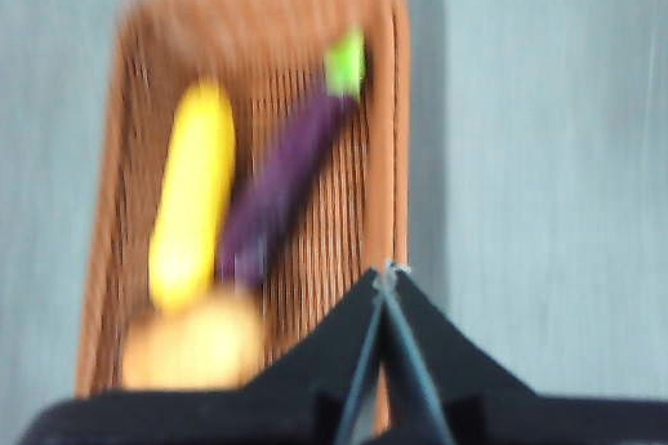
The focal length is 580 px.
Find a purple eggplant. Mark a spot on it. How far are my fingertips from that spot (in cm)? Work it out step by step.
Where the fingertips would meet: pixel (390, 280), depth ≈ 13.4 cm
Purple eggplant: pixel (267, 203), depth ≈ 35.4 cm
Ahead = object depth - fingertip depth = 35.4 - 13.4 = 22.0 cm
Right of the fingertips ≈ -7.5 cm
Down from the fingertips ≈ -0.5 cm
Straight-line distance = √(ahead² + right² + down²) = √(22.0² + (-7.5)² + (-0.5)²) = 23.2 cm
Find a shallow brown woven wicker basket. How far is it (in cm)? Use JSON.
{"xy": [255, 29], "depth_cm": 40.4}
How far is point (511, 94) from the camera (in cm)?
39.8
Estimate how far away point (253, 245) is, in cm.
34.6
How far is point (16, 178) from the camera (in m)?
0.439
